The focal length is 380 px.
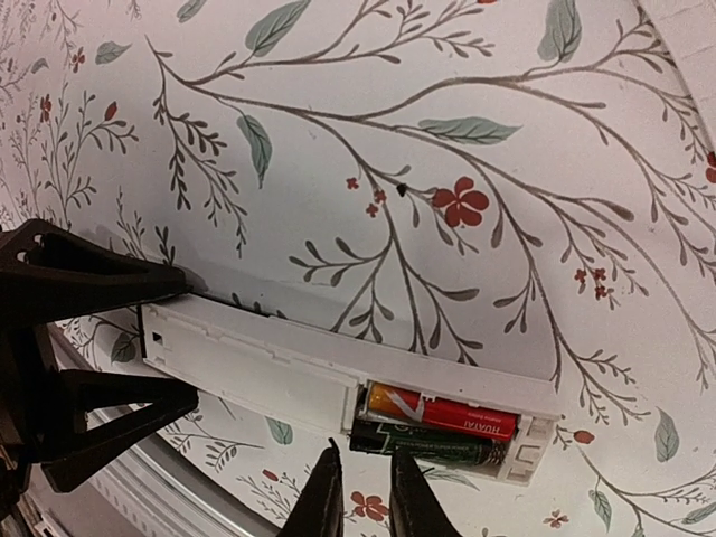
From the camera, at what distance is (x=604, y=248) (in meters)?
0.10

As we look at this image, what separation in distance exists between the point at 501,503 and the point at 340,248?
118 millimetres

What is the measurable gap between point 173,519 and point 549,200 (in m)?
0.29

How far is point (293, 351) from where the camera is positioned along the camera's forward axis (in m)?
0.11

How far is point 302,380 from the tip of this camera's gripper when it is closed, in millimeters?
31

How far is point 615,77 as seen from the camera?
0.09 metres

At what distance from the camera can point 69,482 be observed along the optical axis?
107mm

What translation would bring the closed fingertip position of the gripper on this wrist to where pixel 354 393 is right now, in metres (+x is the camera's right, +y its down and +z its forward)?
(-0.003, -0.015, 0.014)

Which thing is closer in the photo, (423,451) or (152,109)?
(423,451)

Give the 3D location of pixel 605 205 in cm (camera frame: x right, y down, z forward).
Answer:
(7.1, -1.8, 9.4)

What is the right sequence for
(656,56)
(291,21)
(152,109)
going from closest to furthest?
1. (656,56)
2. (291,21)
3. (152,109)

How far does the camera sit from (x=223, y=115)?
127mm

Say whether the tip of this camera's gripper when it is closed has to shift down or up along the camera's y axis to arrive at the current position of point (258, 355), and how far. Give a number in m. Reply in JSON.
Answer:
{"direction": "up", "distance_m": 0.024}

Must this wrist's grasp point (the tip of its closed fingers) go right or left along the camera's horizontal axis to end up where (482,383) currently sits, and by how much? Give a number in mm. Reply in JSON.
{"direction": "right", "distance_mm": 35}

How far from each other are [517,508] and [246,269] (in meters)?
0.14

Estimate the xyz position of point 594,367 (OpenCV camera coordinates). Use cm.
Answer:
(7.5, 3.3, 10.4)

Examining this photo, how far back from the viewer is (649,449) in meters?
0.10

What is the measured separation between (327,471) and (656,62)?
0.472 ft

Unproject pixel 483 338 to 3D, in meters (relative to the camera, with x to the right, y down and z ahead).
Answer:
(0.039, 0.023, 0.114)

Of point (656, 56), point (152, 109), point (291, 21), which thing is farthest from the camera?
point (152, 109)

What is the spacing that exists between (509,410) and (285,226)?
0.09m

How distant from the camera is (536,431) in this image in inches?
3.69

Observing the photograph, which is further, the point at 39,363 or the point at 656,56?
the point at 39,363

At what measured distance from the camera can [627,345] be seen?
0.10m

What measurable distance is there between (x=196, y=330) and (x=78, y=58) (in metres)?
0.17

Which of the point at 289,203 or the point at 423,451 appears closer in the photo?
the point at 423,451

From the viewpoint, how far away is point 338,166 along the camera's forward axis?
0.387 feet
